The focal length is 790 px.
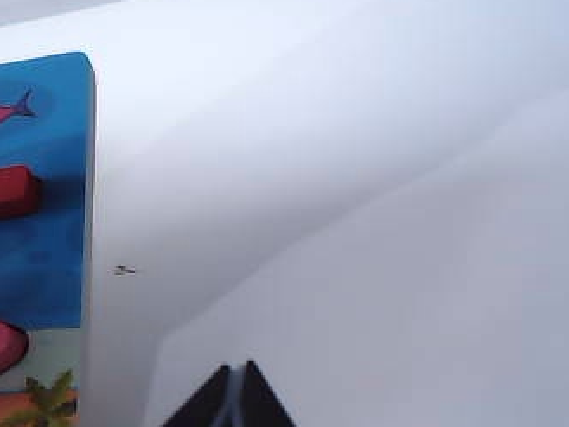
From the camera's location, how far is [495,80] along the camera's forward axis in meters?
0.339

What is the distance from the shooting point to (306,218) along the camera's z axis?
0.984 feet

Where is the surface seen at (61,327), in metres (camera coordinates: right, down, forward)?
(-0.058, 0.030, 0.203)

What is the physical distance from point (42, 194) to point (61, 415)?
68 millimetres

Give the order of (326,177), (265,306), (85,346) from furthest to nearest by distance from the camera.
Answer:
(326,177)
(265,306)
(85,346)

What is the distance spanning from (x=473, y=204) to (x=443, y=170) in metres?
0.023

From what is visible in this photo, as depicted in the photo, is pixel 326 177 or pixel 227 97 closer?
pixel 326 177

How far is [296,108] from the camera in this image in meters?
0.361

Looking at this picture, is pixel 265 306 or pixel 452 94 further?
pixel 452 94

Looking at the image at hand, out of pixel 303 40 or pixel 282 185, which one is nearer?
pixel 282 185

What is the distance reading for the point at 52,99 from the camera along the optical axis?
24.6cm

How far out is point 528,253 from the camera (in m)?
0.261

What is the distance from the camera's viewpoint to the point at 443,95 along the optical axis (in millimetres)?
339

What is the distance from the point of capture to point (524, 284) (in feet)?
0.826

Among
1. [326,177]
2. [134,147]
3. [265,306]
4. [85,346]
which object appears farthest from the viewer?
[134,147]

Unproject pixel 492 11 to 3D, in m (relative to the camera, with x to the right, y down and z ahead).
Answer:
(0.100, -0.097, 0.384)

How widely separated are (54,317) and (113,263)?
104 millimetres

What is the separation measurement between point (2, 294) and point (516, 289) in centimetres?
15.5

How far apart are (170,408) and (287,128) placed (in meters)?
0.147

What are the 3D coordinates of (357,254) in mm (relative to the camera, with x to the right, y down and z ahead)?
(26, 15, 279)

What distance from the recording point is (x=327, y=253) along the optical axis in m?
0.283

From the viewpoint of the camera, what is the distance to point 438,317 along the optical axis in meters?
0.250

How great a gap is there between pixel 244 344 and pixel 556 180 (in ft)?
0.413
